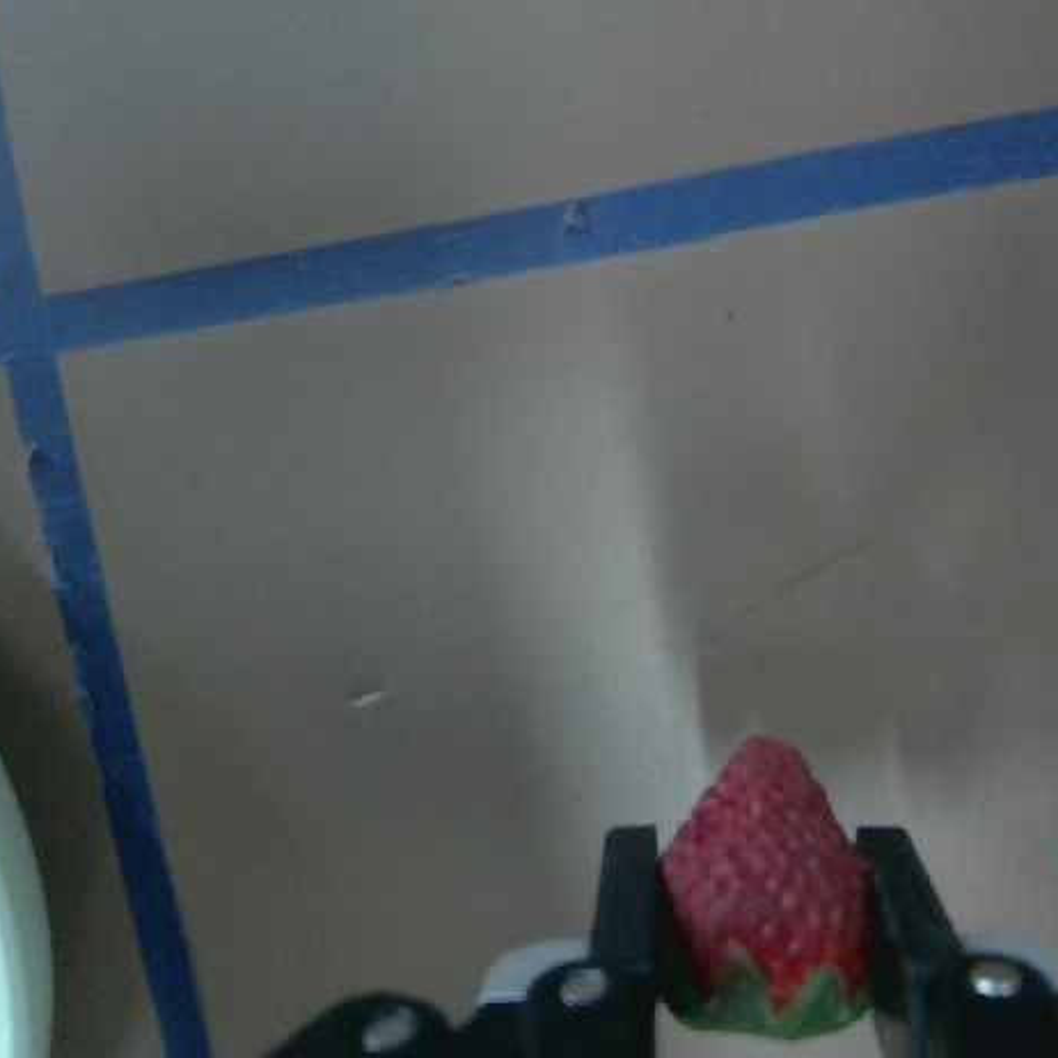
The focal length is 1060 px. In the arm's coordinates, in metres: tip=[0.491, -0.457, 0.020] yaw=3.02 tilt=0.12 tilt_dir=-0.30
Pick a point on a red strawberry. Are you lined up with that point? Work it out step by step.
Red strawberry: at (766, 880)
Going straight down, the gripper lands at: (757, 894)
Gap right in the picture ≈ 0.003 m
Gap up in the picture ≈ 0.011 m
Picture right, in the arm's axes = (cos(yaw), sin(yaw)) = (cos(3.02), sin(3.02)) = (-0.993, 0.121)
Picture up, in the arm's axes = (-sin(yaw), cos(yaw)) = (-0.121, -0.993)
Move = gap right · picture right + gap up · picture up = 0.003 · (-0.993, 0.121) + 0.011 · (-0.121, -0.993) = (-0.004, -0.011) m
New position = tip + move = (0.491, -0.457) + (-0.004, -0.011) = (0.487, -0.468) m
Distance to move = √((-0.004)² + (-0.011)²) = 0.012 m
Lined up (within 0.02 m)? 0.012 < 0.02, so yes
